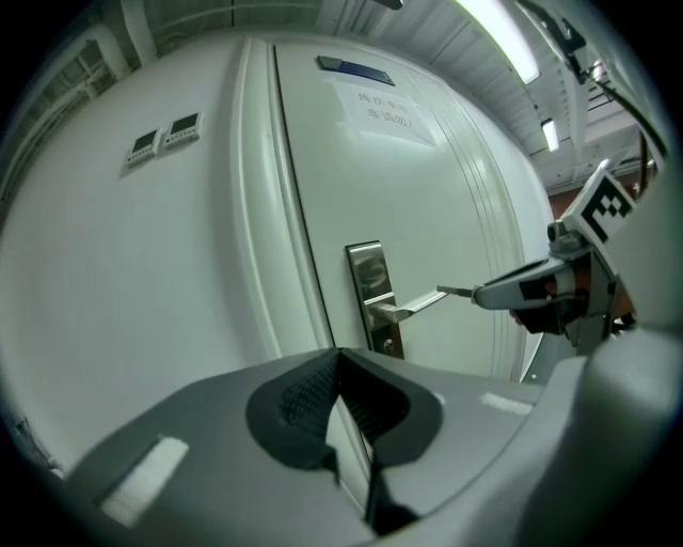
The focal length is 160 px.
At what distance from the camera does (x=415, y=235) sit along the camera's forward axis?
1.045 ft

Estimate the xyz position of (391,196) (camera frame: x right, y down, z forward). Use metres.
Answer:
(0.104, -0.161, 0.305)

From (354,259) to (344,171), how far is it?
6.77 inches

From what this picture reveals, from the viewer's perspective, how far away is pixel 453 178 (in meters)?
0.38

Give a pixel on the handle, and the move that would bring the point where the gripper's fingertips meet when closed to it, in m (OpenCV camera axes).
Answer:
(418, 302), offset (0.115, -0.008, 0.127)

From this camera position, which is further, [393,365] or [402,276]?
[402,276]

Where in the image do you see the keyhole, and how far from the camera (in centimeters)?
(390,343), 27.5 centimeters

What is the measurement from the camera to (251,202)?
0.21m

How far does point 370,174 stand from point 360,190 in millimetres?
51

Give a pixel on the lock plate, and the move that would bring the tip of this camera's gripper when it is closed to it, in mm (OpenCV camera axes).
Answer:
[368, 269], offset (40, -61, 160)

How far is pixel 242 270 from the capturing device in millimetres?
217

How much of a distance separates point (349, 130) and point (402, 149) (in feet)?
0.47

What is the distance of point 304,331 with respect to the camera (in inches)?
9.39

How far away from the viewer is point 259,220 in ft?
0.72

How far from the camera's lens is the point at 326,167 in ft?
0.87

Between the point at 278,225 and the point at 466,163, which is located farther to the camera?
the point at 466,163

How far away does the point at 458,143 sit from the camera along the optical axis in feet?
1.40

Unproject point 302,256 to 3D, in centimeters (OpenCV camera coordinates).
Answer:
(-6.0, -2.7, 25.0)

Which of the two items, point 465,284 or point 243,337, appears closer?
point 243,337

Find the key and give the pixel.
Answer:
(454, 291)

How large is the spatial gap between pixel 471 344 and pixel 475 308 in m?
0.11
